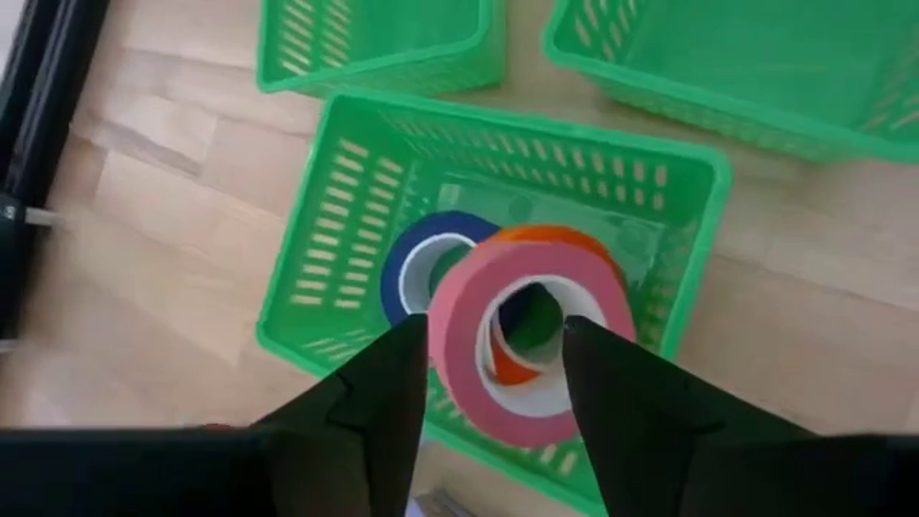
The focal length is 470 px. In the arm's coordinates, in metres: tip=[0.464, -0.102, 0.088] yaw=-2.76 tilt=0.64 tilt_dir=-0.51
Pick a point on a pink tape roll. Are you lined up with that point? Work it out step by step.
Pink tape roll: pixel (530, 341)
Where the gripper would land if lowered straight down: (581, 329)
Error right in the picture ≈ -0.020 m
Error up in the picture ≈ -0.005 m
Picture right, in the arm's axes = (cos(yaw), sin(yaw)) = (cos(-2.76), sin(-2.76)) = (-0.928, -0.372)
Picture up, in the arm's axes = (-sin(yaw), cos(yaw)) = (0.372, -0.928)
Move = error right · picture right + error up · picture up = -0.020 · (-0.928, -0.372) + (-0.005) · (0.372, -0.928) = (0.017, 0.012) m
Goal = tip + move = (0.464, -0.102) + (0.017, 0.012) = (0.481, -0.090) m
Distance to move = √(0.017² + 0.012²) = 0.021 m
Lined up (within 0.02 m)? 0.021 ≥ 0.02, so no
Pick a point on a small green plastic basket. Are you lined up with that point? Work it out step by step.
Small green plastic basket: pixel (345, 187)
Where the gripper would land if lowered straight down: (581, 329)
Error right in the picture ≈ -0.093 m
Error up in the picture ≈ 0.062 m
Picture right, in the arm's axes = (cos(yaw), sin(yaw)) = (cos(-2.76), sin(-2.76)) = (-0.928, -0.372)
Picture up, in the arm's axes = (-sin(yaw), cos(yaw)) = (0.372, -0.928)
Move = error right · picture right + error up · picture up = -0.093 · (-0.928, -0.372) + 0.062 · (0.372, -0.928) = (0.109, -0.023) m
Goal = tip + move = (0.464, -0.102) + (0.109, -0.023) = (0.573, -0.125) m
Distance to move = √(0.109² + (-0.023)²) = 0.111 m
Lined up (within 0.02 m)? 0.111 ≥ 0.02, so no
